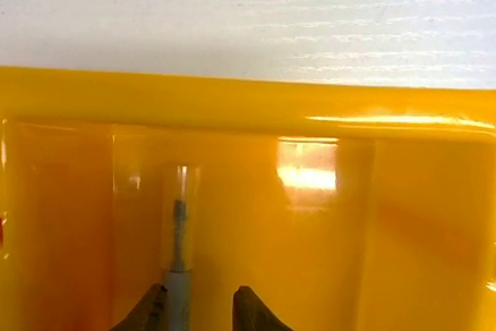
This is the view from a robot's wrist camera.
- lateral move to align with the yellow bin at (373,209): 2.4 inches right
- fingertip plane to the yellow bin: 1.1 inches
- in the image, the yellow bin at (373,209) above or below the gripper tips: above
